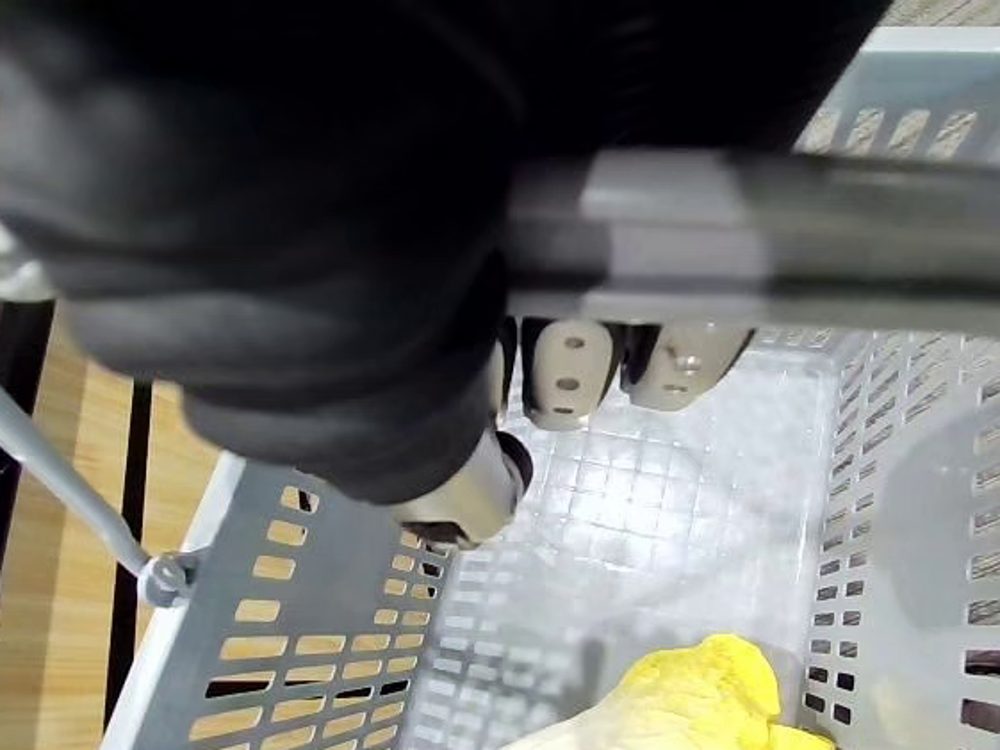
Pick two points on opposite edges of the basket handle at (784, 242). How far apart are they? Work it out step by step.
Real size ~ 1.6 cm
Edge pixels: (779, 324), (791, 154)
Size in the image = sqrt((791 - 779)**2 + (324 - 154)**2) = 170 px
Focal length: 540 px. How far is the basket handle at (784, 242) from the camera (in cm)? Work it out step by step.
Distance = focal length * real size / size in the image = 540 * 1.6 / 170 = 5.1 cm
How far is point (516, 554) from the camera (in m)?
0.336
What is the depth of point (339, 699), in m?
0.269
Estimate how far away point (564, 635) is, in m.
0.315
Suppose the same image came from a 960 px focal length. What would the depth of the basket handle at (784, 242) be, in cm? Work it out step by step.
Distance = focal length * real size / size in the image = 960 * 1.6 / 170 = 9.0 cm
